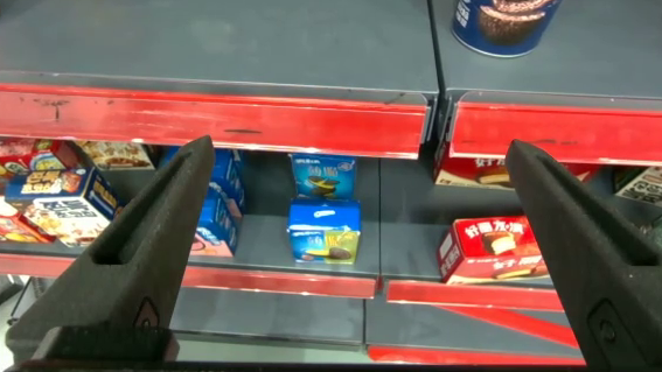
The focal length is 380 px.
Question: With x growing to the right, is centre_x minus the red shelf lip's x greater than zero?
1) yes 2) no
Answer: 2

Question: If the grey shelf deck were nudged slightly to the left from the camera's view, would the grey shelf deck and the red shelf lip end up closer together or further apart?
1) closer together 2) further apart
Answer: 2

